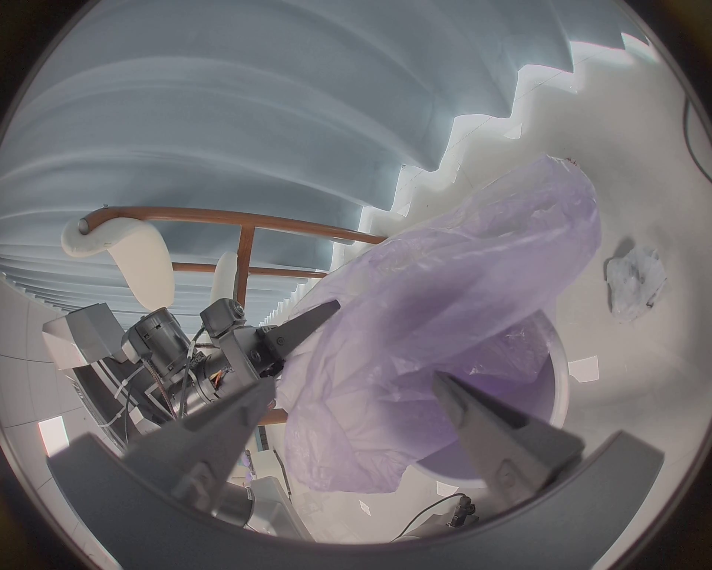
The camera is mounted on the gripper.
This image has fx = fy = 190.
Need the closer of the spot at pixel 228,147 and the spot at pixel 367,239 to the camera.
[a] the spot at pixel 367,239 [b] the spot at pixel 228,147
[b]
Depth reading at the spot at pixel 224,133?
[a] 120 millimetres [b] 180 millimetres [c] 80 millimetres [d] 271 millimetres
[d]
Give me the depth of the spot at pixel 398,136.
[a] 52 millimetres [b] 178 millimetres [c] 330 millimetres [d] 96 millimetres
[c]
What's the depth of the spot at pixel 339,233 in this frame?
[a] 1001 millimetres [b] 250 millimetres [c] 2002 millimetres [d] 501 millimetres
[d]
